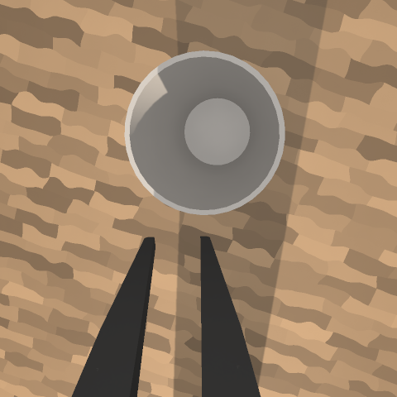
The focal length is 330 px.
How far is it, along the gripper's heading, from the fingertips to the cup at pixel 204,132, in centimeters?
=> 16.5 centimeters.
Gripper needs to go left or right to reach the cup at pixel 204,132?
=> Right, no doubt.
